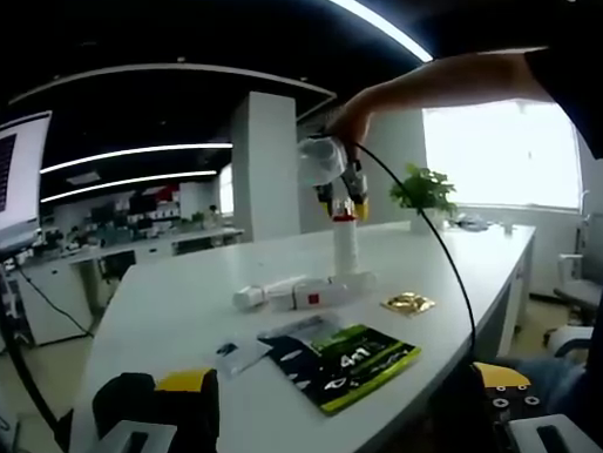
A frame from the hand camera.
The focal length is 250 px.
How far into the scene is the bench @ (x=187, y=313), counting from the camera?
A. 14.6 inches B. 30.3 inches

A

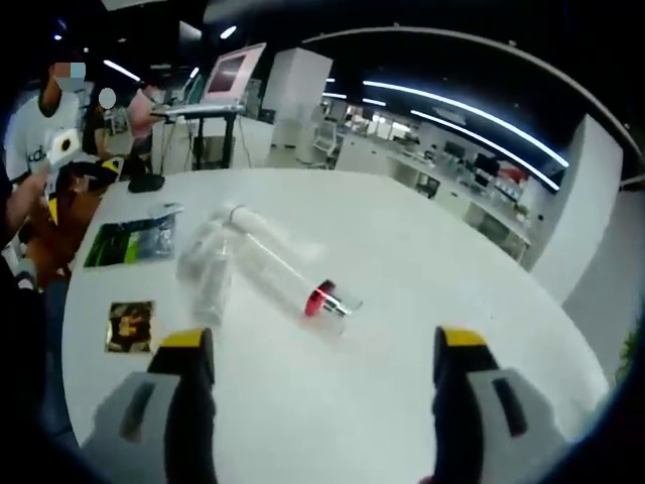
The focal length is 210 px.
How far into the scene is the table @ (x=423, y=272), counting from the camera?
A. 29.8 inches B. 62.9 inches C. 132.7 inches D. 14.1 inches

D

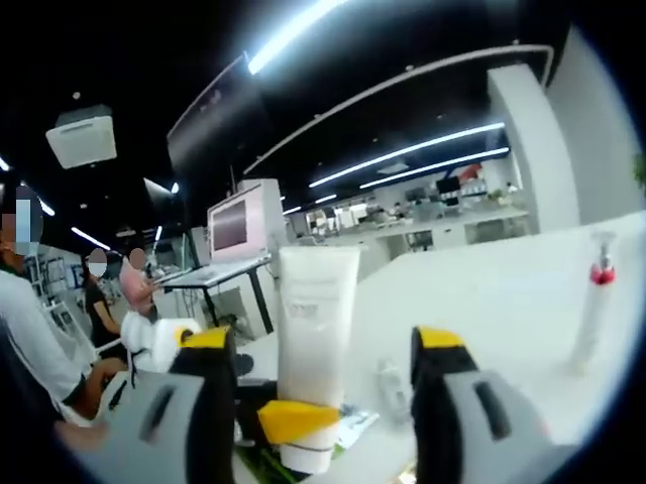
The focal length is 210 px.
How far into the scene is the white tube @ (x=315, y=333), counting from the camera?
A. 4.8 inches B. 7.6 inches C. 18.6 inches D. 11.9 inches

A

